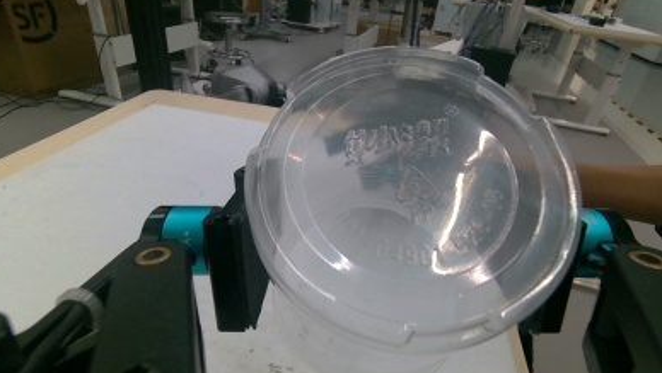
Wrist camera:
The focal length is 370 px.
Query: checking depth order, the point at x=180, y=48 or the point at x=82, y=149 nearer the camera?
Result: point at x=82, y=149
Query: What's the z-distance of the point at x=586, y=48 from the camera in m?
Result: 2.98
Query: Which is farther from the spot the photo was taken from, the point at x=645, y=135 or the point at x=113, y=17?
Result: point at x=645, y=135
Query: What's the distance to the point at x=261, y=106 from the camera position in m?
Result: 0.68
